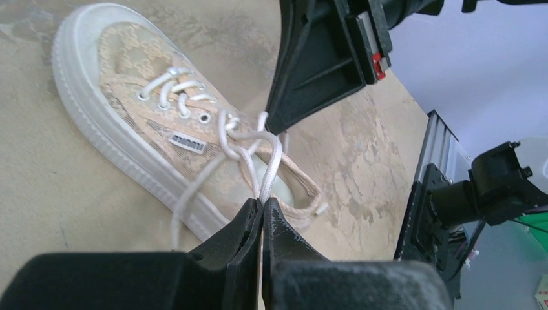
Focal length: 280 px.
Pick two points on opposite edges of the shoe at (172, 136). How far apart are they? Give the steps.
Physical size ≈ 9.4 cm
Opposite edges: (133, 179), (216, 90)
Size in pixels = √((216 - 133)² + (179 - 90)²) = 122 px
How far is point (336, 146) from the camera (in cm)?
38.7
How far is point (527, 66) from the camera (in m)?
0.523
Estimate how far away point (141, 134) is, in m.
0.188
